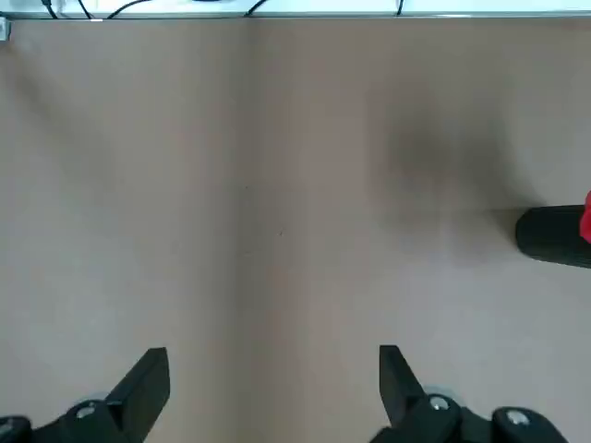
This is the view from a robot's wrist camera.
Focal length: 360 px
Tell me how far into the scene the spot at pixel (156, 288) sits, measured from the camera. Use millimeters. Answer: About 638 mm
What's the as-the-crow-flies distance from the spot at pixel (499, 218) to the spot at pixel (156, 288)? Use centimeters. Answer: About 63 cm
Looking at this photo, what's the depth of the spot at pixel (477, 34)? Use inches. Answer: About 25 in
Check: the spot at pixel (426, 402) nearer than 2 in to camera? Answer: No
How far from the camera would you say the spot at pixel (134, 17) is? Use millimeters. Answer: About 642 mm
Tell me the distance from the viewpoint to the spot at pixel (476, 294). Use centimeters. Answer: About 64 cm
